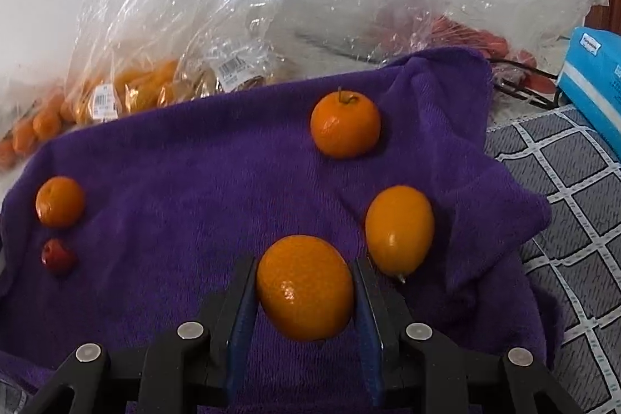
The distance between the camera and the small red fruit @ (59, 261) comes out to 6.8 inches.
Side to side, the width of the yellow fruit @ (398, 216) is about 1.2 inches.
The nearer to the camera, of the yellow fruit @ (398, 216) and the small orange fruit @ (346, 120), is the yellow fruit.
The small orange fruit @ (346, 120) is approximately 1.7 inches in width.
